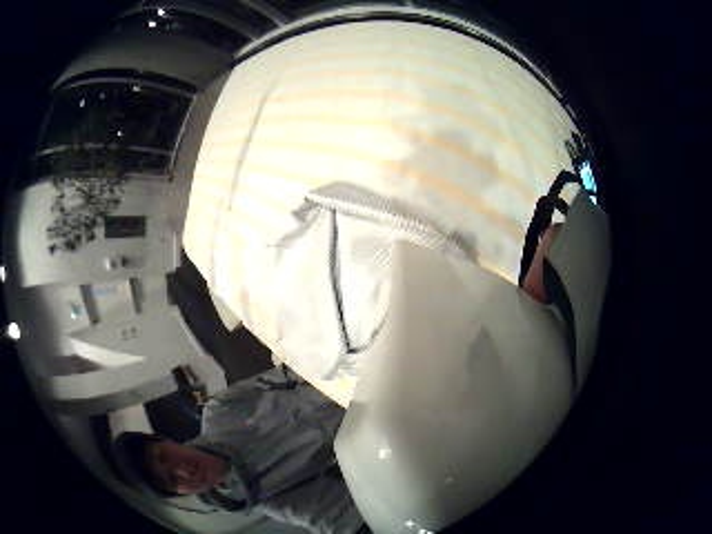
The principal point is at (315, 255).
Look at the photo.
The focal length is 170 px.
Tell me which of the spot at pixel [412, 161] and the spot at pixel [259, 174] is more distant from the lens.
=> spot at pixel [259, 174]
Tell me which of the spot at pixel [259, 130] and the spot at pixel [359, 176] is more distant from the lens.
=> spot at pixel [259, 130]
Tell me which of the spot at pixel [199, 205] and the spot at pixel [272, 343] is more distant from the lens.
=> spot at pixel [199, 205]
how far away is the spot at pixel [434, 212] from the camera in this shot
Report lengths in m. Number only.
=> 0.20
